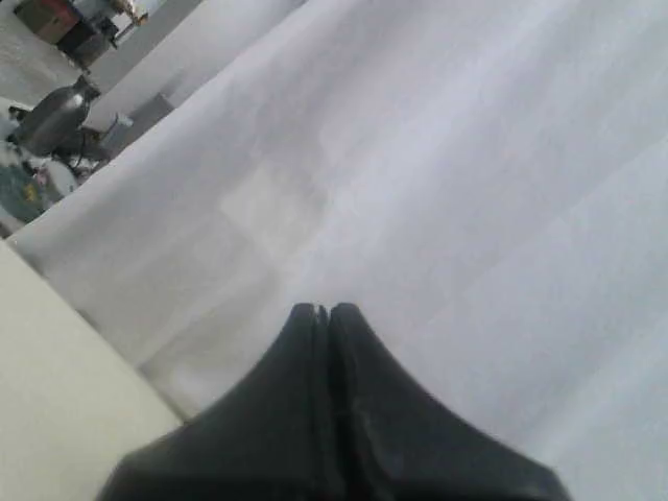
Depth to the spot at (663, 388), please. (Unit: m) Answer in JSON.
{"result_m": 0.751}
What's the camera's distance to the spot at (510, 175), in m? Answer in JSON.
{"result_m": 0.706}
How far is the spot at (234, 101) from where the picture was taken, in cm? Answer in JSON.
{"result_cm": 66.9}
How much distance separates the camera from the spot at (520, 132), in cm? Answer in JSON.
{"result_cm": 69.8}
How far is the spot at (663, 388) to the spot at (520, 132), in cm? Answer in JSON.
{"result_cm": 43.0}
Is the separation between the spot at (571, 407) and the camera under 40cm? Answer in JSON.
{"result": false}
